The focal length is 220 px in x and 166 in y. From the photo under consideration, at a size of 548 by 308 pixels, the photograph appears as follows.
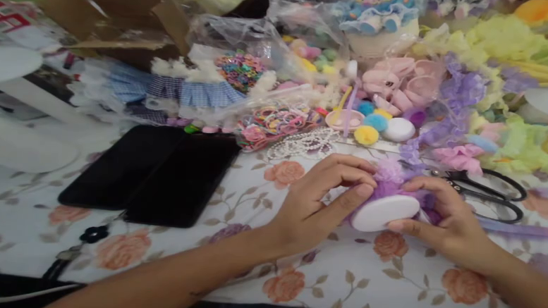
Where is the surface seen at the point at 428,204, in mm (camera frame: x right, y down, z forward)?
(145, 67, 182)

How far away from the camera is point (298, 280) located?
0.230 metres

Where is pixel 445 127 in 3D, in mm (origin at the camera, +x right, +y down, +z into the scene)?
(237, -54, 262)

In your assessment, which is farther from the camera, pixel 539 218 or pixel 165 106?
pixel 165 106

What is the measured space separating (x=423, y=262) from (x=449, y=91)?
0.286 metres

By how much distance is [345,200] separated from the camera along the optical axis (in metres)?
0.170

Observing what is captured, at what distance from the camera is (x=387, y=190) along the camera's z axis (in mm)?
164

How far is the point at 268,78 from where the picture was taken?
0.341 meters

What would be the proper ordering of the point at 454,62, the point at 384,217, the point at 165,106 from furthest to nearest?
the point at 165,106
the point at 454,62
the point at 384,217

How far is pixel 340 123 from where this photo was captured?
0.341 metres

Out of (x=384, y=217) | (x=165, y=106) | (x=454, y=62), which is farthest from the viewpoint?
(x=165, y=106)

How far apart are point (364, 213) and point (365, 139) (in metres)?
0.160

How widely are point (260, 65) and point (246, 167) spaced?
0.660ft

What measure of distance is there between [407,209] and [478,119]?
0.217 metres

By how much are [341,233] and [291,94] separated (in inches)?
9.75

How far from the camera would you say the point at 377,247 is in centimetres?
22.0

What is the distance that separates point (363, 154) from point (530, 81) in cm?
26.2

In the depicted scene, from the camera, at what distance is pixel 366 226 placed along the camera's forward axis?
0.187 m

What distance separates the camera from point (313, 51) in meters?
0.389

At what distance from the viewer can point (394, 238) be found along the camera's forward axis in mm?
221

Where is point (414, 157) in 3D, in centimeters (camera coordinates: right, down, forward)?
(17.5, 0.5, 24.9)
